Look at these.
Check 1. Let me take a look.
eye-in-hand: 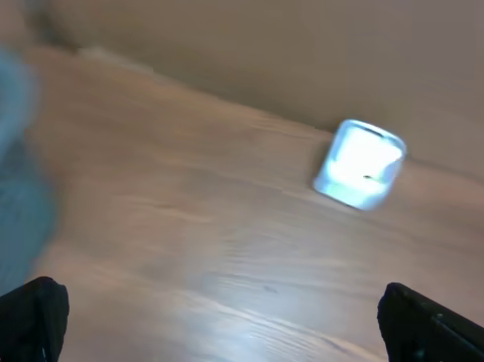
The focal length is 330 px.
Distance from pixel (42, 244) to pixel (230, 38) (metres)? 0.454
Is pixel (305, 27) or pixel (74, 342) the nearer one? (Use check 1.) pixel (74, 342)
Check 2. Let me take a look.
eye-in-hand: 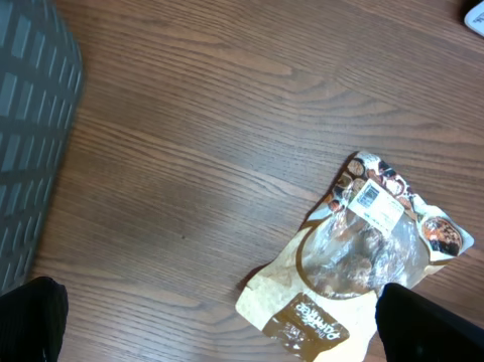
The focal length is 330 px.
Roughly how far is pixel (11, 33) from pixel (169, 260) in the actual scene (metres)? 0.263
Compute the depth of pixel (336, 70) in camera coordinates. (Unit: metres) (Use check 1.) 0.560
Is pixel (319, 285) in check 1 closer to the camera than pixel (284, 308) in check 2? no
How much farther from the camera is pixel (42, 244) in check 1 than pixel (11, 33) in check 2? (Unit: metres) 0.291
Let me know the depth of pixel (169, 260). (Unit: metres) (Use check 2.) 0.369
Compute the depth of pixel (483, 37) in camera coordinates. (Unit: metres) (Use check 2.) 0.395
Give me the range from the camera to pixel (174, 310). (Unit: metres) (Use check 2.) 0.373
